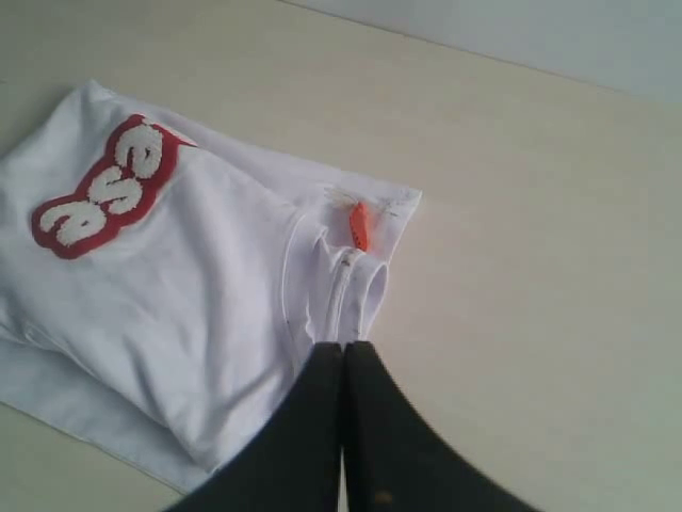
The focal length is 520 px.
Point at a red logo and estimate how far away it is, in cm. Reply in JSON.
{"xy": [117, 192], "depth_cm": 39.7}
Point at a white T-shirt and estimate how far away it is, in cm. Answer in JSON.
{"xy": [188, 274], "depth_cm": 36.0}
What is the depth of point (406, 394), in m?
0.34
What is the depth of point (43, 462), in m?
0.31
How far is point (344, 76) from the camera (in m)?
0.52
